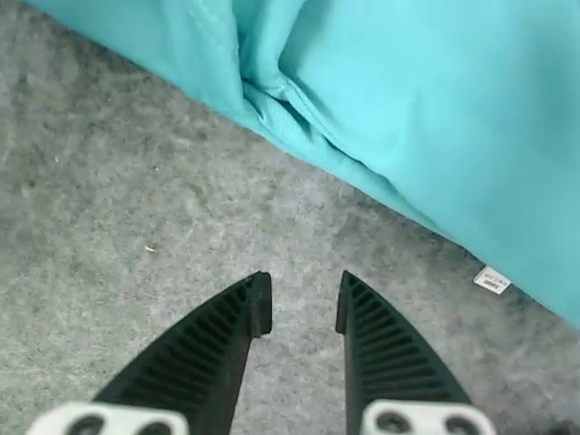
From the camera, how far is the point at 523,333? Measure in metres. That's 0.190 m.
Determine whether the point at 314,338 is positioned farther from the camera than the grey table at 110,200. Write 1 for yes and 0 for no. 1
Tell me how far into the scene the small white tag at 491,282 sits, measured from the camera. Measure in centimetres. I'd say 16.9 cm.
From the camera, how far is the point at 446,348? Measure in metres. Depth: 0.191 m.
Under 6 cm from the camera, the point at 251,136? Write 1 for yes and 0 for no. 0
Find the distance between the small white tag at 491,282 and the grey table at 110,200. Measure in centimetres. 15.8 cm
